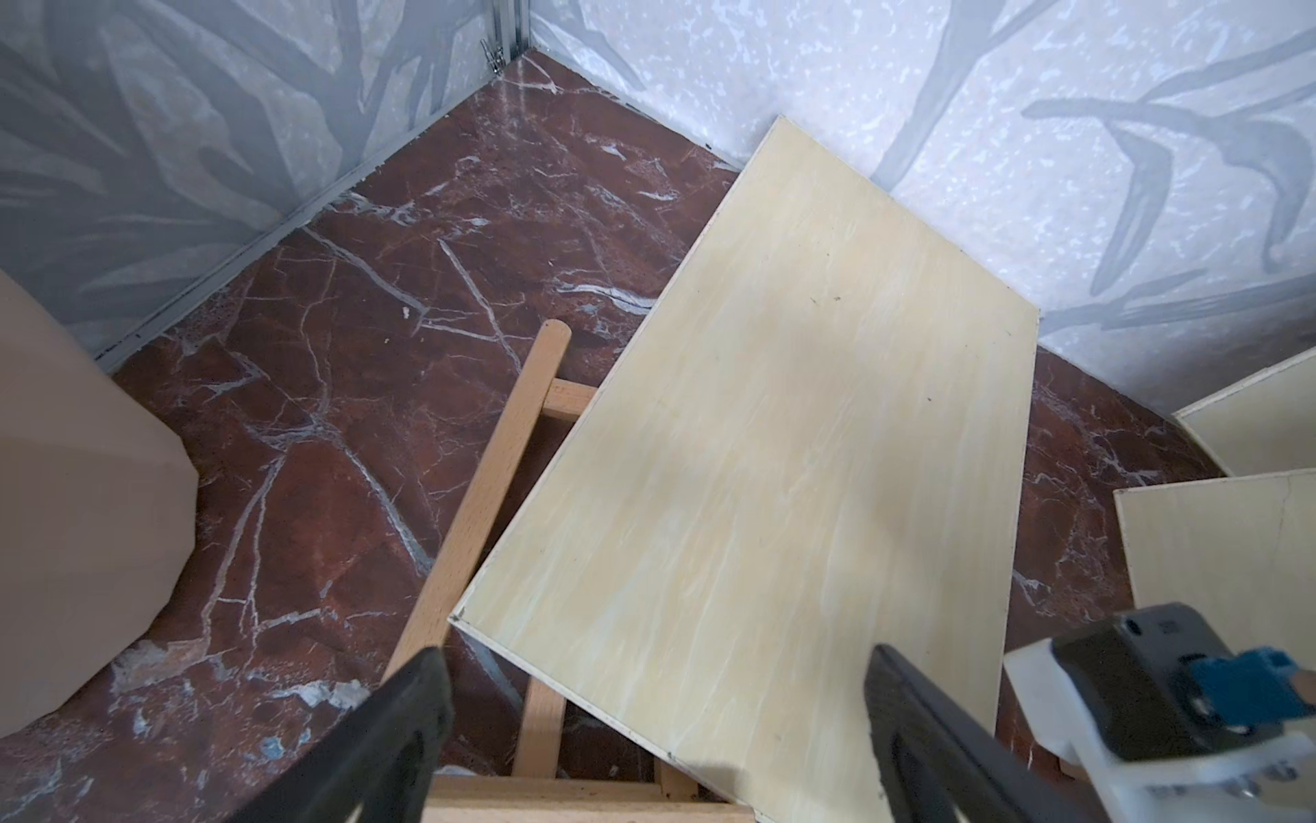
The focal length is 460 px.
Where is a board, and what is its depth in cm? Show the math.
Position in the image: (770, 512)
Edge pixels: (613, 368), (1004, 627)
Size in pixels = √((1004 − 613)² + (627 − 368)²) = 469 px
Actual size ≈ 29.7 cm
Depth = focal length × actual size / size in pixels = 460 × 29.7 / 469 = 29.1 cm
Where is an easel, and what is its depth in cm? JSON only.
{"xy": [528, 795], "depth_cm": 19.0}
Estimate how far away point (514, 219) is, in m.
0.36
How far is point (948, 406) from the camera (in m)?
0.35
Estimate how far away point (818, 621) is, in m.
0.26
